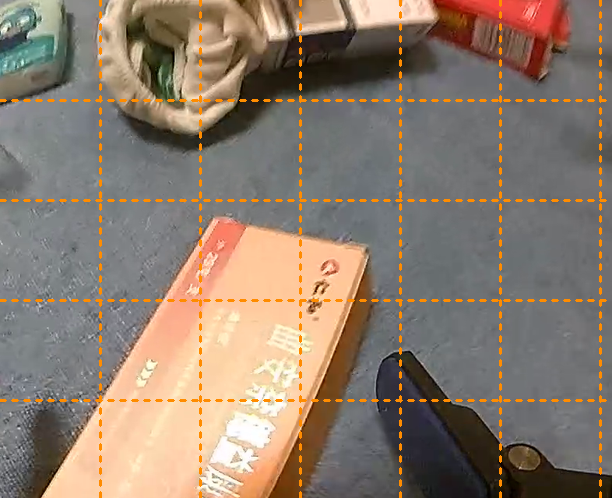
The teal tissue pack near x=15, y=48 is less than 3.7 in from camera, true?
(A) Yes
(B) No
(B)
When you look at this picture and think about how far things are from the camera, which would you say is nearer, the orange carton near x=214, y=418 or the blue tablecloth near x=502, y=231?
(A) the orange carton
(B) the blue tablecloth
(A)
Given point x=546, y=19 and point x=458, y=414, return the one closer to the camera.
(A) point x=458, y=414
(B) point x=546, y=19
(A)
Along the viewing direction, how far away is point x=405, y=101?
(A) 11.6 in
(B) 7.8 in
(B)
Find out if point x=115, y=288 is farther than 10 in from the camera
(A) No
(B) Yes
(A)
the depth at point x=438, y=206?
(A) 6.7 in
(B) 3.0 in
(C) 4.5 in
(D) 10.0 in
(A)
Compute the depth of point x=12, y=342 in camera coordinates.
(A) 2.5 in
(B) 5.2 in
(B)
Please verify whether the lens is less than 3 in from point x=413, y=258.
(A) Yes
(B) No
(B)
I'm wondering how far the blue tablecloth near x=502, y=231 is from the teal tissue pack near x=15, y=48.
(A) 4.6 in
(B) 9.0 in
(B)
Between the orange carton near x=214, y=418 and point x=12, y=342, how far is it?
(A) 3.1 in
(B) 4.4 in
(A)
